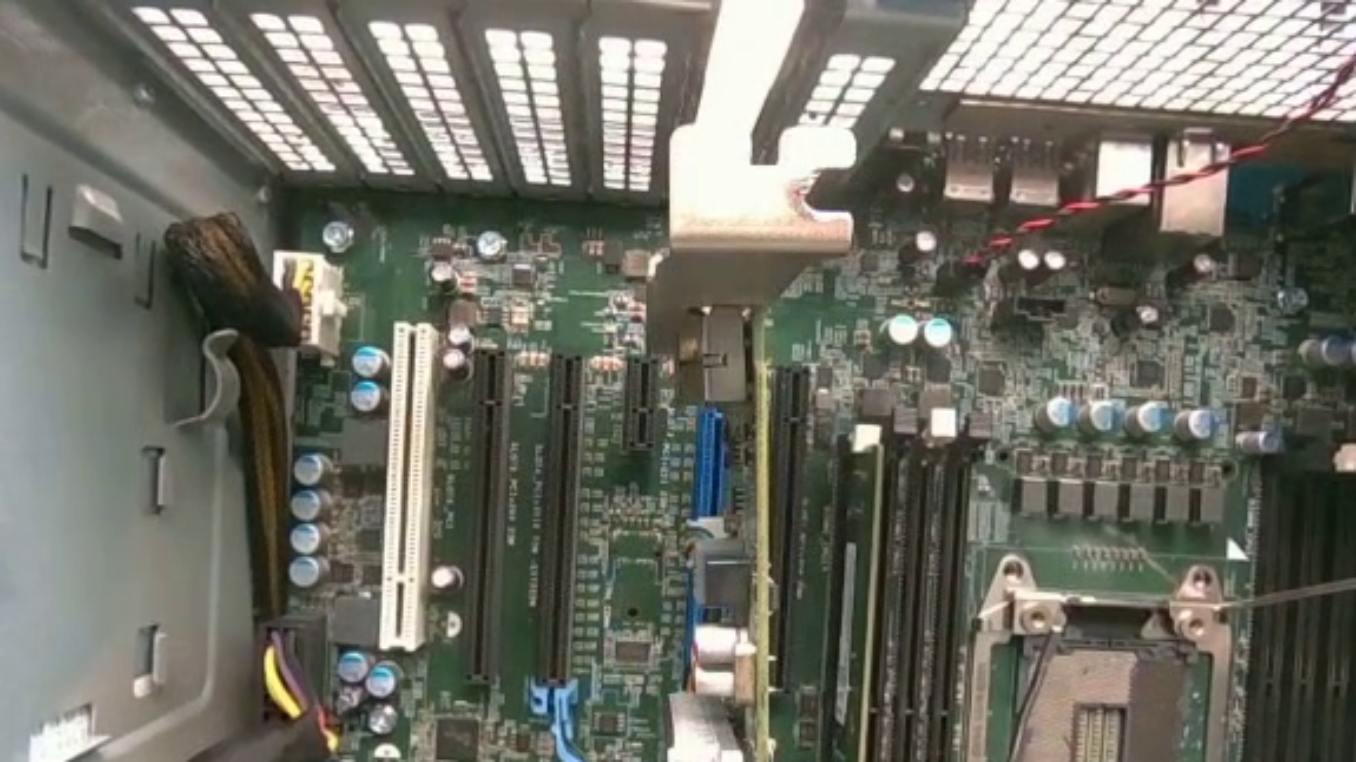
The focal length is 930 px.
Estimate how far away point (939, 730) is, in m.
0.26
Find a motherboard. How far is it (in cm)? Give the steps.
Position in the image: (1024, 447)
Endpoints: (292, 545), (1264, 561)
Span in the image = √((1264 − 292)² + (561 − 545)²) = 972 px
Real span ≈ 27.4 cm
Depth = focal length × real span / span in the image = 930 × 27.4 / 972 = 26.2 cm
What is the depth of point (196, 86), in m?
0.19
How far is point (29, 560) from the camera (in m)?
0.15
